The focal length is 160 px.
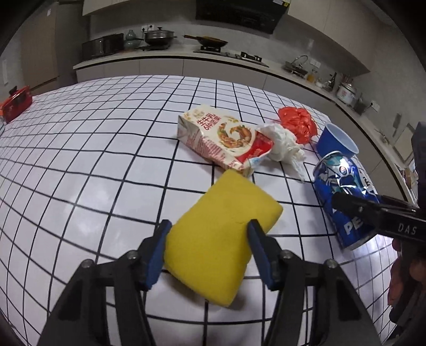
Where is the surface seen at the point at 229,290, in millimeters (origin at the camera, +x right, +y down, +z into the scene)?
(14, 69, 87)

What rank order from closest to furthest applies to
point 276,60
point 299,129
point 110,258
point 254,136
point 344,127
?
point 110,258, point 254,136, point 299,129, point 344,127, point 276,60

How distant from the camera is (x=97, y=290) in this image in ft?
0.17

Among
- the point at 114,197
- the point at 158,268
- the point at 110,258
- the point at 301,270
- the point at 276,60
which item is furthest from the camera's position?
the point at 276,60

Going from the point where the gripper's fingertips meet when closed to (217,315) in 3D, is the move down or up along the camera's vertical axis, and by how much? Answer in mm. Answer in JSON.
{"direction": "down", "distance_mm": 63}

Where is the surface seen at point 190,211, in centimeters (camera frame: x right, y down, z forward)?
(-1.3, 2.2, 12.0)

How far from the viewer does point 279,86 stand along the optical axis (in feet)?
4.16

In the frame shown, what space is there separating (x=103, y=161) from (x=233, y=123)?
162 mm

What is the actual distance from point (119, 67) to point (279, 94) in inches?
63.80

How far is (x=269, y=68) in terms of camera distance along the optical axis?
115.9 centimetres

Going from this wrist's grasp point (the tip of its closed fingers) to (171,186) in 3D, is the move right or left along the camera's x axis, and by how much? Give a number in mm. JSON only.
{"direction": "left", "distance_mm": 35}

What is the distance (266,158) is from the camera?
204 millimetres

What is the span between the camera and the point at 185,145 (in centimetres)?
19.8

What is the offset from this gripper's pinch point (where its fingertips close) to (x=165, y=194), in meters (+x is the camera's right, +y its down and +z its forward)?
(-0.040, -0.023, 0.019)

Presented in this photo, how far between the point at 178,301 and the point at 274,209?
0.10 meters

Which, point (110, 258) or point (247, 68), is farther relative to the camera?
point (247, 68)

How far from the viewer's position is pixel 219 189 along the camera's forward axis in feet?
0.43

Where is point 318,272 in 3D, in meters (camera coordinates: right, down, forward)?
(0.058, 0.048, 0.062)

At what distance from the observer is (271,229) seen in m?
0.14

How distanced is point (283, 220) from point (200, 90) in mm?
323

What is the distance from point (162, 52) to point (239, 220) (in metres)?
1.60

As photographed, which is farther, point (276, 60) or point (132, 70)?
point (276, 60)

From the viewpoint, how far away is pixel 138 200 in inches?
5.56

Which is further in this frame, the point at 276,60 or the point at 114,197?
the point at 276,60

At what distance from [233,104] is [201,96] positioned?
68 mm

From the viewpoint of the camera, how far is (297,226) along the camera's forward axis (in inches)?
5.77

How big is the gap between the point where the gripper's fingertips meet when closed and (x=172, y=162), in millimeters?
82
